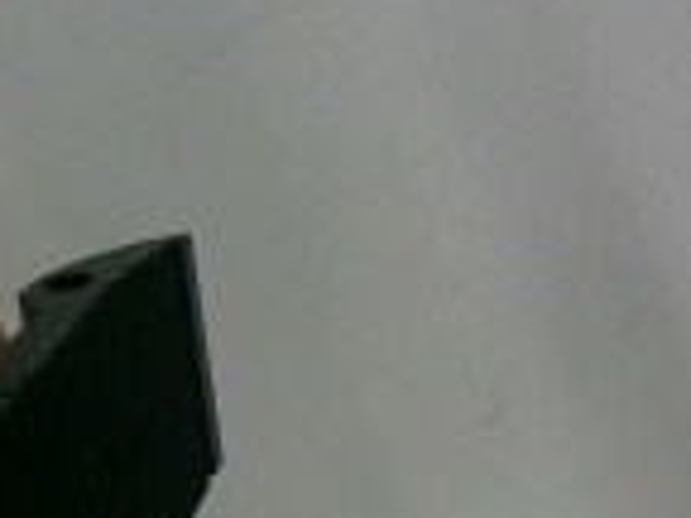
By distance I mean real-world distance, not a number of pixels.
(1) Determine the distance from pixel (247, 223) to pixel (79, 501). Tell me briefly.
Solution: ~0.183 metres
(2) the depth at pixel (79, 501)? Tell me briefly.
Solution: Looks like 0.085 metres.
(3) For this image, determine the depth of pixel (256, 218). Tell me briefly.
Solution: Approximately 0.266 metres.
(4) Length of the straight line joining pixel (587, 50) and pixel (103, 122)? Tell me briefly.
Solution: They're about 0.120 metres apart.
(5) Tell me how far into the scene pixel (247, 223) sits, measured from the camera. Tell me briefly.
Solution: Close to 0.266 metres.
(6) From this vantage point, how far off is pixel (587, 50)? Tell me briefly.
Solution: Roughly 0.250 metres.
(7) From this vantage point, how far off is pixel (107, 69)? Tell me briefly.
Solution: Roughly 0.275 metres.
